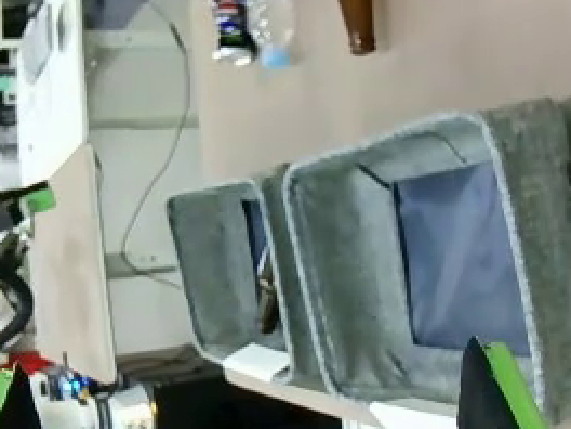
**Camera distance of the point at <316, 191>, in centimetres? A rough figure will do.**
73 cm.

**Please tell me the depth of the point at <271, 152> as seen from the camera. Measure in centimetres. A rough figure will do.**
100 cm.

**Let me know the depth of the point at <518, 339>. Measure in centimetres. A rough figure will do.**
61 cm.

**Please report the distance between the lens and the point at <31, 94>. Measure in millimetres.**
2622 mm.

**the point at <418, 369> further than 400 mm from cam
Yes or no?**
Yes.

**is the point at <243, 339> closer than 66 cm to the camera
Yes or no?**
No.

